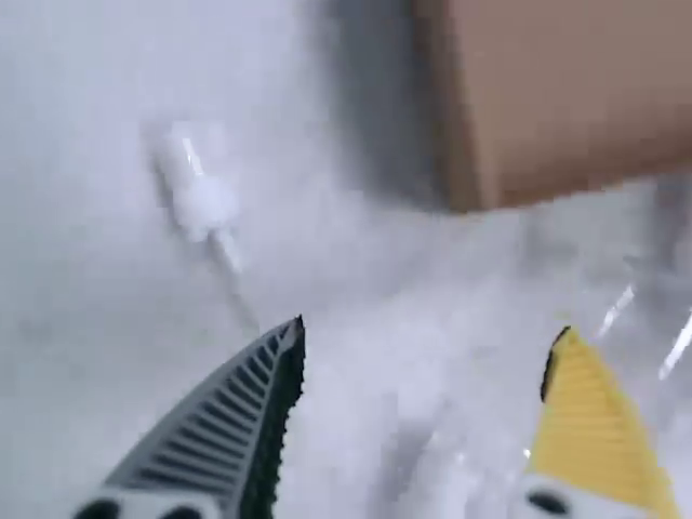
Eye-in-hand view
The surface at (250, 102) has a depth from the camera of 186 millimetres.
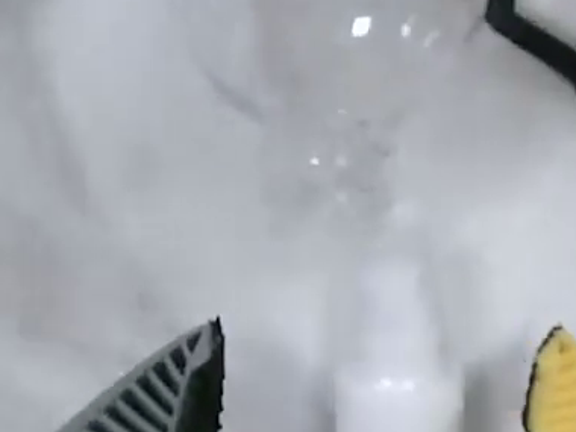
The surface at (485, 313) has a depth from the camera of 124 millimetres.
